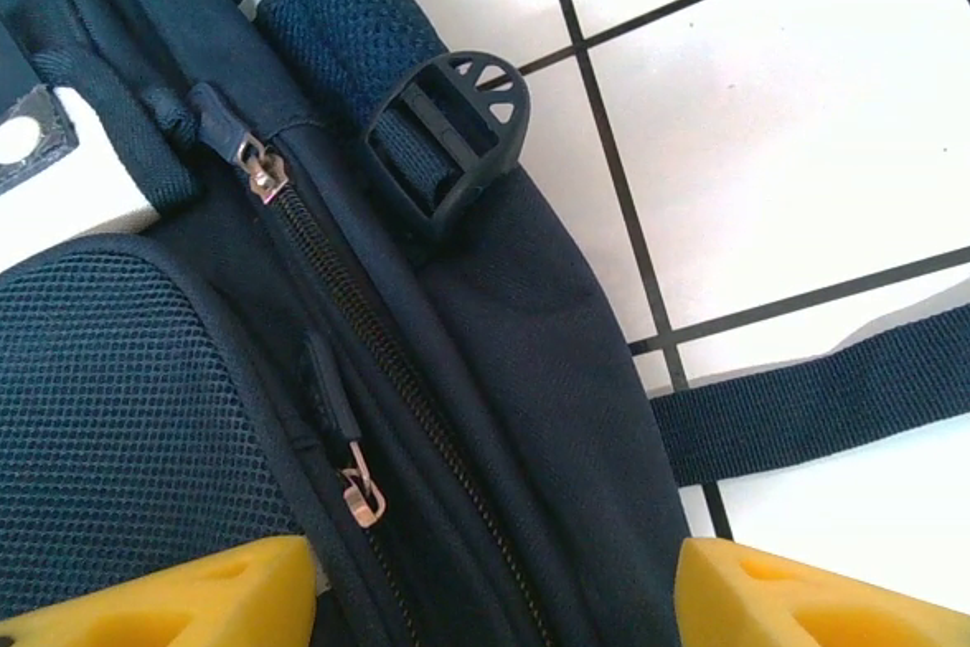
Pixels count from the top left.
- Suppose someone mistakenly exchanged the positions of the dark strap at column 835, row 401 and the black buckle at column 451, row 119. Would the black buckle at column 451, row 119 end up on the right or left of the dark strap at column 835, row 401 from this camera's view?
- Right
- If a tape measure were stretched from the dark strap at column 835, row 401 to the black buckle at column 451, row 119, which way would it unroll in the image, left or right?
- Left
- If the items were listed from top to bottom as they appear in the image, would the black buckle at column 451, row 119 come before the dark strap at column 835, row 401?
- Yes
